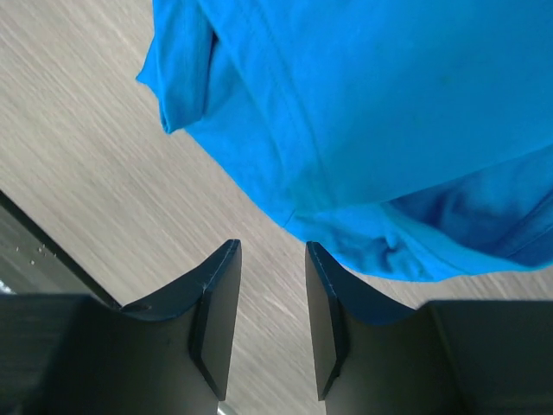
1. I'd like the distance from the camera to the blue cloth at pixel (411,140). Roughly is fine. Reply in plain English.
It's about 15 cm away.
